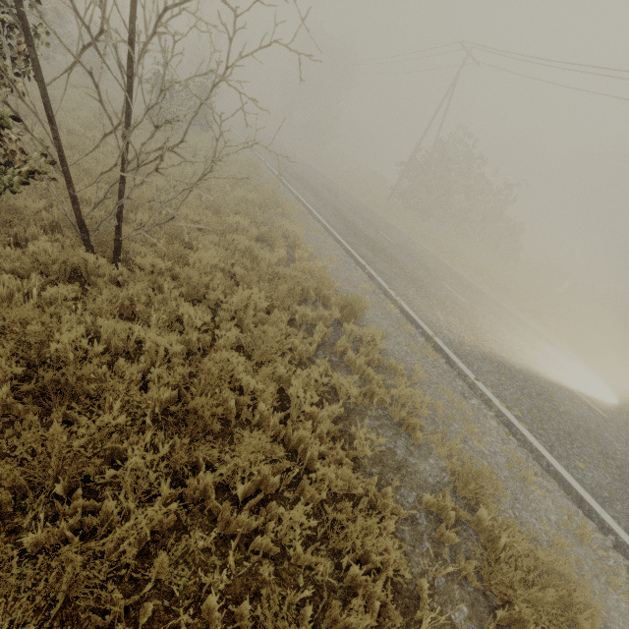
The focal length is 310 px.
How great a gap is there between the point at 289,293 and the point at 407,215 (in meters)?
20.4

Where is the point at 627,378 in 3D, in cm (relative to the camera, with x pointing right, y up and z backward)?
(1197, -246, -1203)

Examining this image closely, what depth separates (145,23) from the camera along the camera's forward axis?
444 centimetres

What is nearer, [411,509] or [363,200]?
[411,509]

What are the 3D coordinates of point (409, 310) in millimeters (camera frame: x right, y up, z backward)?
(2733, 127, -9062)

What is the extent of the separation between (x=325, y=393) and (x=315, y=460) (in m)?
1.34

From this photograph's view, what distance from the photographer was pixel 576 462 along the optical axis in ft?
19.2

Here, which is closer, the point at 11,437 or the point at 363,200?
the point at 11,437

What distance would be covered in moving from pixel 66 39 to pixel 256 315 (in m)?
26.7

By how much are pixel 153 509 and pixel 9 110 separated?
4.79m

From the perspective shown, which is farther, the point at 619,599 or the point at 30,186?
the point at 30,186

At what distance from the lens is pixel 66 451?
8.95 ft

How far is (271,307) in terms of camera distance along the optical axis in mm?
6914

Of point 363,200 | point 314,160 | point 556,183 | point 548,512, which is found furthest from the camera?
point 556,183

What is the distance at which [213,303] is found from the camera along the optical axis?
6.13m

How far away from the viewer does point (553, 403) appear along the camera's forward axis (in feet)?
24.3

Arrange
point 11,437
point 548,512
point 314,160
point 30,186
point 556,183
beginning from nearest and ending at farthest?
point 11,437
point 548,512
point 30,186
point 314,160
point 556,183

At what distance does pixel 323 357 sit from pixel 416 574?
3398mm

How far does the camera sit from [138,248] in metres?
6.11

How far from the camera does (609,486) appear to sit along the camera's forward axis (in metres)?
5.59
